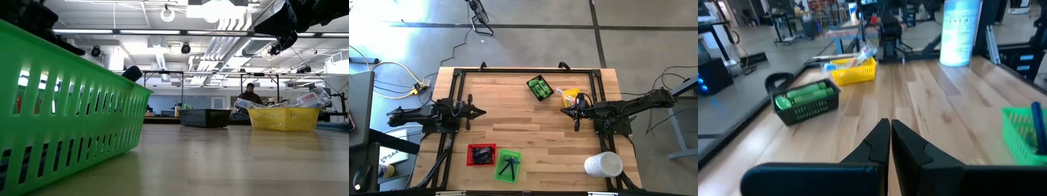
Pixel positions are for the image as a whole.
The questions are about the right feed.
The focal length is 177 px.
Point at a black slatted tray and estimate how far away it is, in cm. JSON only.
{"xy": [810, 111], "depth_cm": 41.8}
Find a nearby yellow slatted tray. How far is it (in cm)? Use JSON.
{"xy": [856, 73], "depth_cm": 57.1}
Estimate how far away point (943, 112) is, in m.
0.40
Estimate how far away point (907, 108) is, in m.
0.43
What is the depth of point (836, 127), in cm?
39.5
